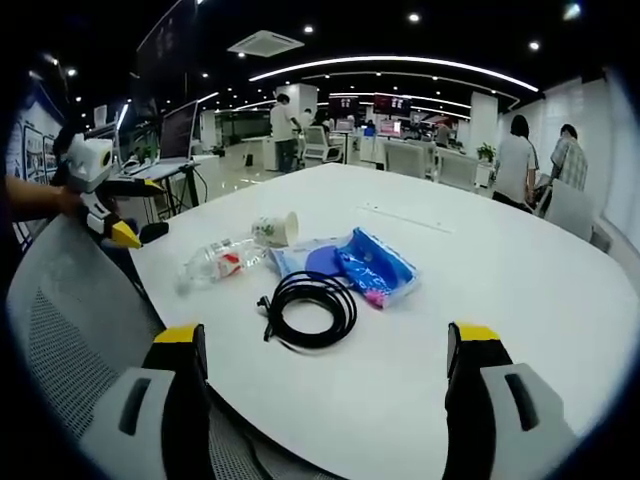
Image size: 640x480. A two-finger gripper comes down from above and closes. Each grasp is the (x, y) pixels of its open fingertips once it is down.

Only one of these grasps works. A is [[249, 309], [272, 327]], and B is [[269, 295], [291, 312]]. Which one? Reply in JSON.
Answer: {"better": "B", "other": "finger_hits_object"}

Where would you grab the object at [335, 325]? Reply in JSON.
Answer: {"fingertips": [[257, 314], [291, 314]]}

